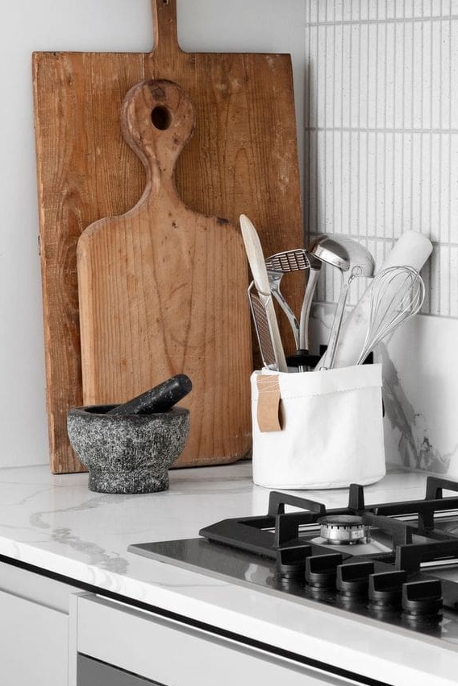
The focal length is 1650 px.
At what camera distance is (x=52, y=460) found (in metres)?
2.27

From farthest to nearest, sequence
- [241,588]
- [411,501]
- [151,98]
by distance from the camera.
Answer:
[151,98] > [411,501] > [241,588]

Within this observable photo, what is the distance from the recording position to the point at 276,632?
150 cm

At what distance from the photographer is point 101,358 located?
2.26 meters

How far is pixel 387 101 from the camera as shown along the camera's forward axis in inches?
91.2

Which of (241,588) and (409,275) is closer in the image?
(241,588)

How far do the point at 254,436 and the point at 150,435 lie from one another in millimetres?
139

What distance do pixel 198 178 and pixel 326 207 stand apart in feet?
0.69

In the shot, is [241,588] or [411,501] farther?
[411,501]

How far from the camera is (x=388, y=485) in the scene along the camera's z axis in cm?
217

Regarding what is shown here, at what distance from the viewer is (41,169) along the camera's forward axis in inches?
89.0

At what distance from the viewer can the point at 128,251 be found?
227 cm

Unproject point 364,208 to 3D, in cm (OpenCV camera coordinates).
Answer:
(20, -19, 238)

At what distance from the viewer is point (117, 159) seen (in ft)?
7.59

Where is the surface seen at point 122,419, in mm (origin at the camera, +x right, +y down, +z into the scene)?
(-136, 96, 2103)

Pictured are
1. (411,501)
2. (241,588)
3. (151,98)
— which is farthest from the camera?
(151,98)

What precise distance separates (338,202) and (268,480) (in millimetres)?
492

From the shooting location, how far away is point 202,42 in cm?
241

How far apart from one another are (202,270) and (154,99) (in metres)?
0.25

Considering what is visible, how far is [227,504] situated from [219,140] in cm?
58

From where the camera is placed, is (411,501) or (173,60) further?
(173,60)

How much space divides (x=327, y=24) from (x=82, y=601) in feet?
3.43

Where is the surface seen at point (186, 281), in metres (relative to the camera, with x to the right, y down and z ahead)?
(-0.06, -0.09, 2.31)
